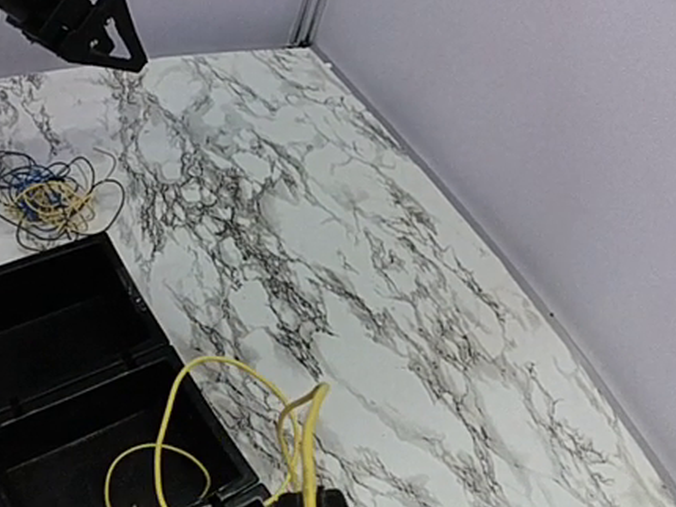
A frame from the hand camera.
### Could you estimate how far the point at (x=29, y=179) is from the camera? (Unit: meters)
0.527m.

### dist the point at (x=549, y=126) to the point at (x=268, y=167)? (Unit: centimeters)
35.3cm.

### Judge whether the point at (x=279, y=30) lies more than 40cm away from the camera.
Yes.

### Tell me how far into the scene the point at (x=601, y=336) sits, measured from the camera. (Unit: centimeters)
61.8cm.

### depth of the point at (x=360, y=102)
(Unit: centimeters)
83.6cm.

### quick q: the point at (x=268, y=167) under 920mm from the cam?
Yes.

